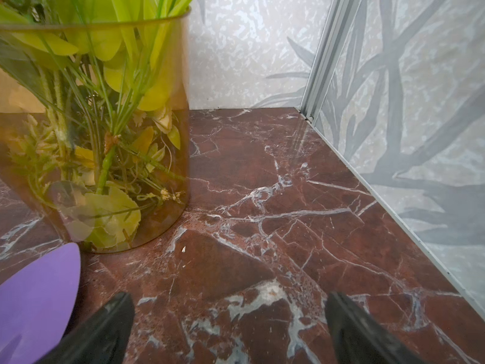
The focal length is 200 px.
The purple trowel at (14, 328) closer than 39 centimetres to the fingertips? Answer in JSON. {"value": true}
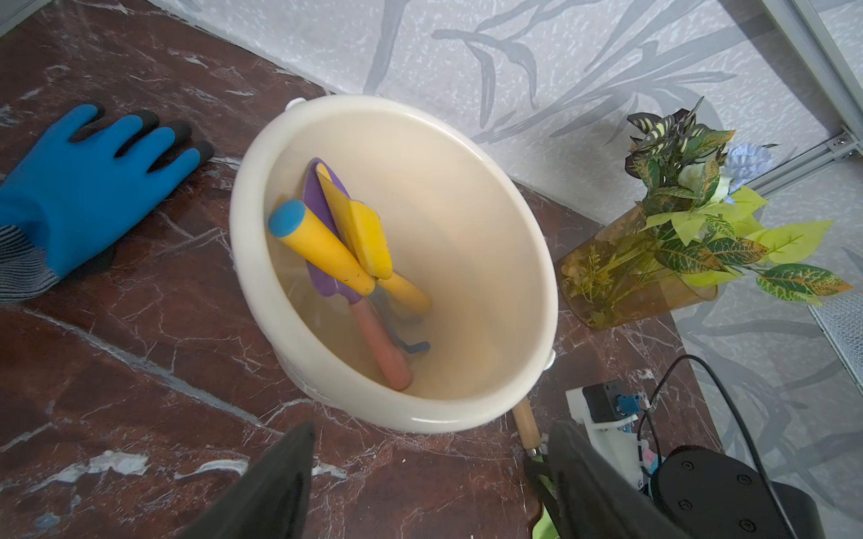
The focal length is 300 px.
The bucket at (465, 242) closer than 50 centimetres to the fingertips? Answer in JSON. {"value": true}
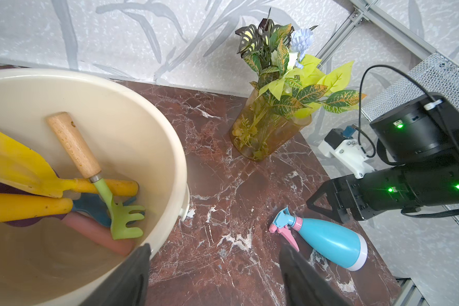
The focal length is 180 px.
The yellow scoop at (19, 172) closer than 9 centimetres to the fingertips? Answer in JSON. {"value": false}
